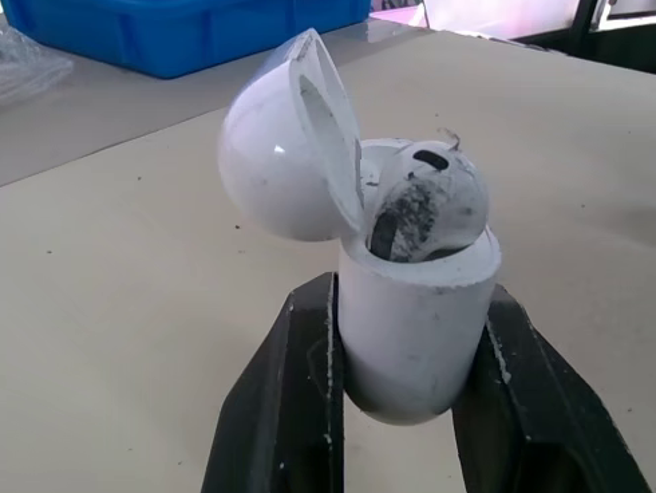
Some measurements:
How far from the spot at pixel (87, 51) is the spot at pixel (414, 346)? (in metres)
around 0.478m
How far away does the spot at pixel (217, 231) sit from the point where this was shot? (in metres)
around 0.242m
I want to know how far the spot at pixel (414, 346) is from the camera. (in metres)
around 0.065m
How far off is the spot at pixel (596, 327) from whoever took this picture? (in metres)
around 0.198m
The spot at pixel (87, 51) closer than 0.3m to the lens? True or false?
false
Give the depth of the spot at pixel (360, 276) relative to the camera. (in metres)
around 0.064m
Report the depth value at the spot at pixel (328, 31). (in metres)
around 0.598m
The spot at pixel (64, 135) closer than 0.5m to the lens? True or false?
true
